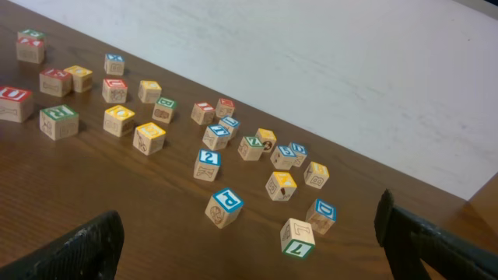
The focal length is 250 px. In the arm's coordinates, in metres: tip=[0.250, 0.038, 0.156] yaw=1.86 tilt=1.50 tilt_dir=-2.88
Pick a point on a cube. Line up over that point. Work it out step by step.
Cube: at (226, 204)
Going straight down, the gripper lands: below the image
Error right in the image ≈ 0.021 m
Error up in the image ≈ 0.149 m
Image right, in the arm's axes = (cos(yaw), sin(yaw)) = (cos(1.86), sin(1.86)) = (-0.285, 0.958)
Image up, in the arm's axes = (-sin(yaw), cos(yaw)) = (-0.958, -0.285)
Move = error right · image right + error up · image up = 0.021 · (-0.285, 0.958) + 0.149 · (-0.958, -0.285) = (-0.149, -0.022) m
New position = tip + move = (0.250, 0.038) + (-0.149, -0.022) = (0.101, 0.016) m
Distance to move = √((-0.149)² + (-0.022)²) = 0.151 m
Lined up before the move (within 0.02 m)? 0.151 ≥ 0.02, so no
